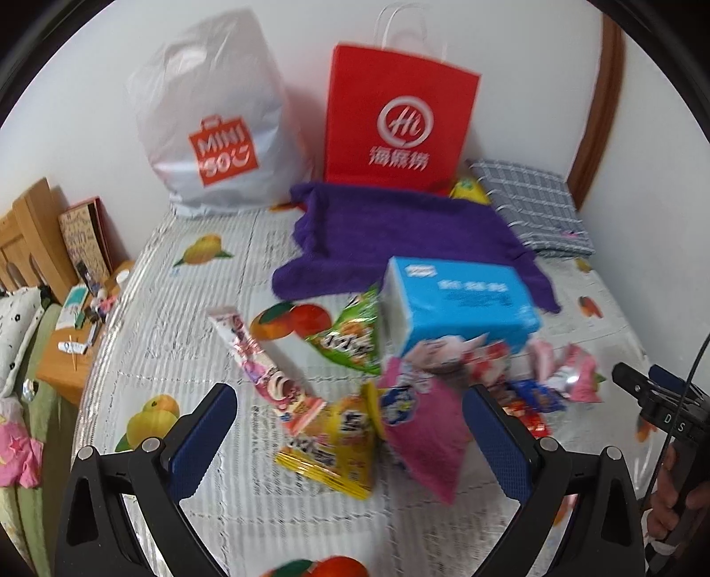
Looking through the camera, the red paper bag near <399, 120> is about 13.1 inches away.
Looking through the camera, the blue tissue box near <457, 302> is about 8.9 inches away.
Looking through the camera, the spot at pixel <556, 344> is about 11.2 inches away.
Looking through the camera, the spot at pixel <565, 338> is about 11.5 inches away.
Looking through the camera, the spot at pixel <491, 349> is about 8.6 inches away.
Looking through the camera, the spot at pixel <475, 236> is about 16.1 inches away.
